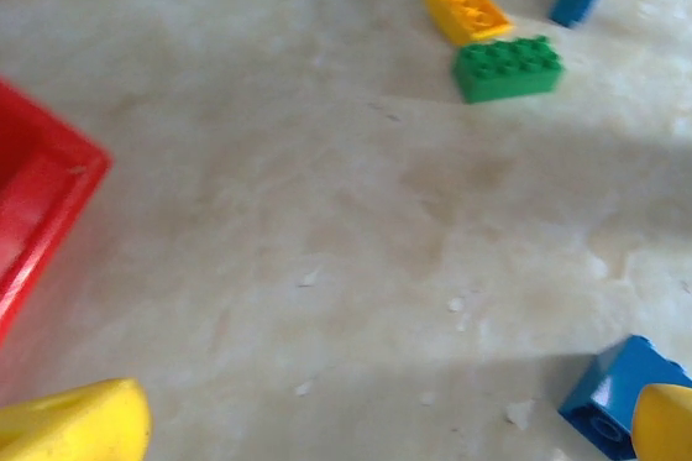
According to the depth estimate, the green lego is 0.297 meters from the camera.
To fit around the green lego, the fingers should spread 0.033 meters.
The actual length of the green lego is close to 0.065 meters.
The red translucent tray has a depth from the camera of 0.207 meters.
